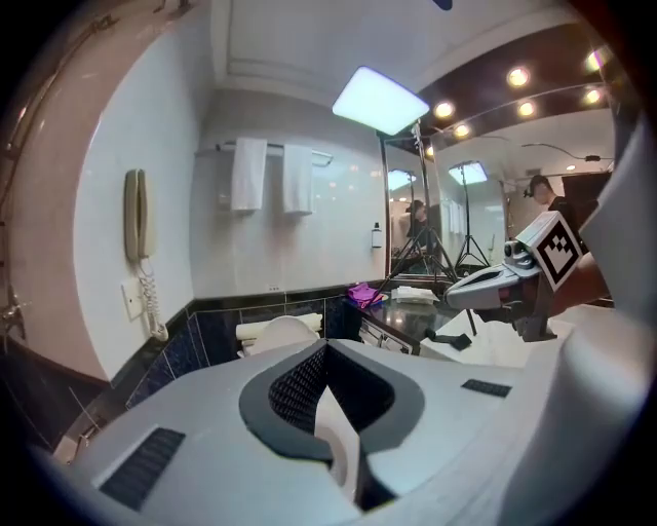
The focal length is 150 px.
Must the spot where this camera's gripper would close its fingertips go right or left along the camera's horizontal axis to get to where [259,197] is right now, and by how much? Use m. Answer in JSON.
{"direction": "left", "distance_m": 0.291}

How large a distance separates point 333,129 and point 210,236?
0.951m

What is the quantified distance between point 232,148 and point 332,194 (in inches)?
23.04

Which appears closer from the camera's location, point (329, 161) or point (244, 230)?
point (244, 230)

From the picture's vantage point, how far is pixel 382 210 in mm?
1011

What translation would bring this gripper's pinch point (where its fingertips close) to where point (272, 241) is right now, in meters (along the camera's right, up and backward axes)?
(-0.267, 0.152, -0.633)

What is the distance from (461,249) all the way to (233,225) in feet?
5.127

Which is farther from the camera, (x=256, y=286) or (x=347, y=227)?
(x=347, y=227)

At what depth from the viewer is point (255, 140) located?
1.907ft

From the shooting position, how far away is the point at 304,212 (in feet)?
2.280

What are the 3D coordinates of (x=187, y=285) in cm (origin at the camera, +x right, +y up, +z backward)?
(-61.2, -10.4, -55.5)

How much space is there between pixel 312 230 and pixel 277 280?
0.323 metres

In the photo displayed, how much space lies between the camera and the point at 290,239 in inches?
30.64

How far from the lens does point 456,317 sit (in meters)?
0.563

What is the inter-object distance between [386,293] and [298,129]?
3.836 ft

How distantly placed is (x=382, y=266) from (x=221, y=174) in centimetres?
109.9

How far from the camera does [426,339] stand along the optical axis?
465 mm

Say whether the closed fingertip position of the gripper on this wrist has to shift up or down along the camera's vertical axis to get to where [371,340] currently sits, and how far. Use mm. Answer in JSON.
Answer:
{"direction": "down", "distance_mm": 337}

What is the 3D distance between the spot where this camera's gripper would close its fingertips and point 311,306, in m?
0.779

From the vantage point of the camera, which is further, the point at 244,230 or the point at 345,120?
the point at 345,120

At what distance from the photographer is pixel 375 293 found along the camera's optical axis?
2.899ft

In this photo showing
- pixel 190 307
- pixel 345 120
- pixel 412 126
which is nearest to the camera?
pixel 190 307

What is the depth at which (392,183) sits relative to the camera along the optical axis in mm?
1024

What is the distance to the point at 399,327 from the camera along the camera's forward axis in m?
0.583

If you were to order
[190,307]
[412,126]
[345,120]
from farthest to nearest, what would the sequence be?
[345,120], [412,126], [190,307]

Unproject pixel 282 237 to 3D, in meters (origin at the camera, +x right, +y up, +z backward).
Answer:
(-0.213, 0.121, -0.763)

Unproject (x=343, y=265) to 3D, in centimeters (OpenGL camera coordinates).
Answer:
(10.9, -2.2, -91.8)
